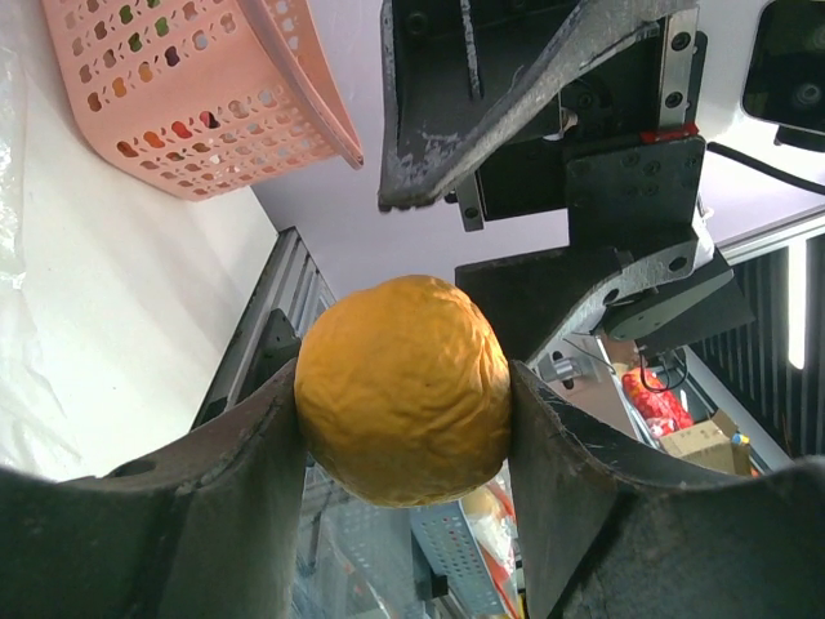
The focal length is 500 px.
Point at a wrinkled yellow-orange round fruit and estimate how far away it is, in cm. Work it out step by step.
Position in the image: (402, 374)
Edge pixels: (384, 283), (423, 505)
Size in the image = sqrt((423 - 384)^2 + (505 - 283)^2) = 225 px
Physical size ≈ 5.2 cm
Distance = focal length * physical size / size in the image = 500 * 5.2 / 225 = 11.6 cm
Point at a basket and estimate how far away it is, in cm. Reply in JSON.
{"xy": [208, 97], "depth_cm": 34.4}
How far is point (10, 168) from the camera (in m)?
0.30
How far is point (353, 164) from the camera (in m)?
0.45
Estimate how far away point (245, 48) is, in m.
0.32
